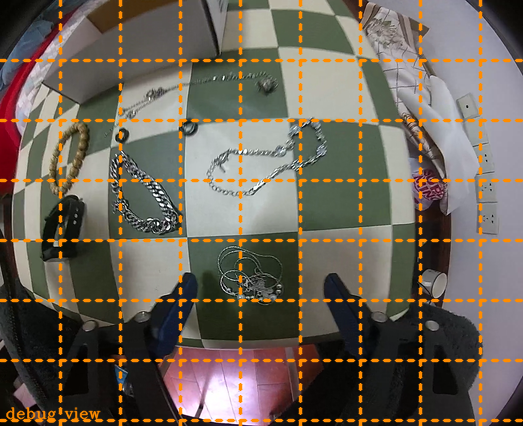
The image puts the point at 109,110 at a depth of 13.1 centimetres.
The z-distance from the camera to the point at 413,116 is 34.3 centimetres.
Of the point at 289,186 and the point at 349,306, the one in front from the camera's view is the point at 349,306.
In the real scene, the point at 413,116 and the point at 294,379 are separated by 72.9 centimetres, point to point.
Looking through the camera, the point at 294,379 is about 39.3 centimetres away.
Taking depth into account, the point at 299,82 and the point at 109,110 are 17.7 centimetres apart.
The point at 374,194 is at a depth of 13.1 centimetres.
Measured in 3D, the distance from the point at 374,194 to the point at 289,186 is 6.5 centimetres.
